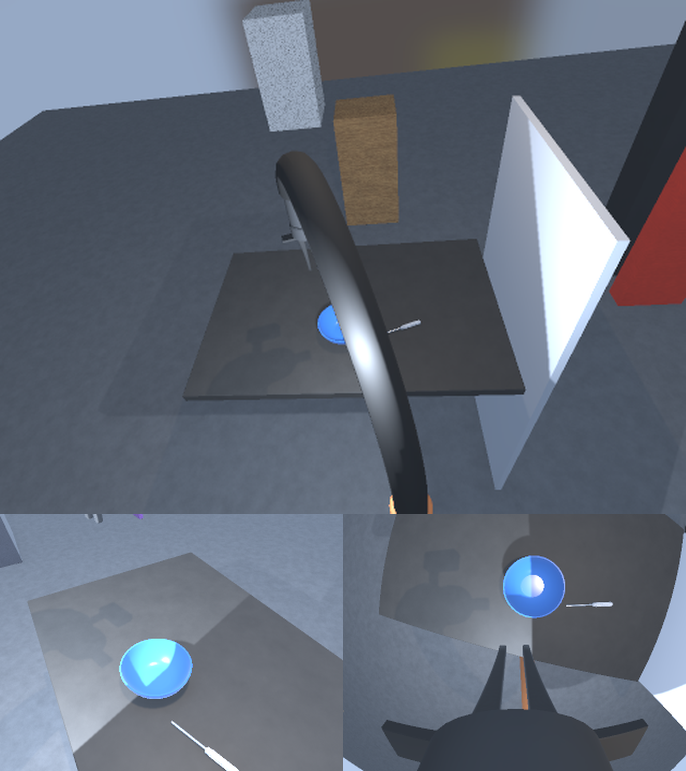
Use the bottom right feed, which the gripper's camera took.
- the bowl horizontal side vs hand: right
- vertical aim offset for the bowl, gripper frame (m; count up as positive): 0.034
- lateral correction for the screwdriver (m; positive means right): 0.217
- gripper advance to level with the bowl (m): 0.317
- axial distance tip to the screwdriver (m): 0.308
